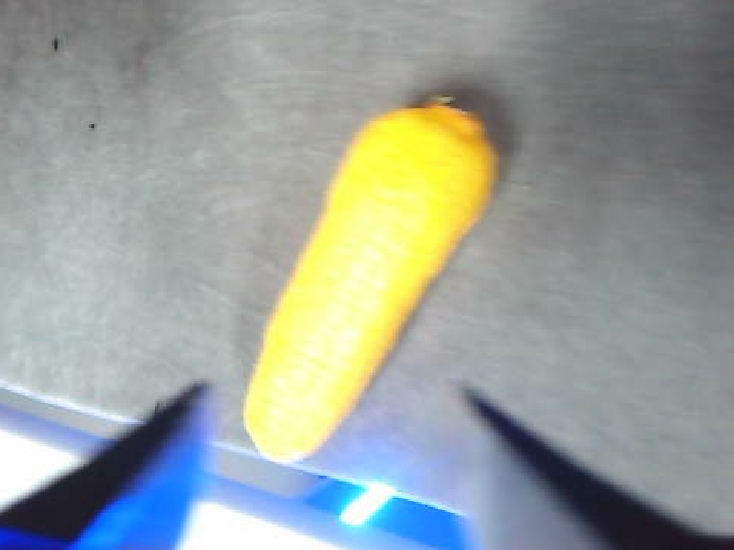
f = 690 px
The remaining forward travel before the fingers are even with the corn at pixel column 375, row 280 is 0.09 m.
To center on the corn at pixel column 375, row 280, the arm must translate right.
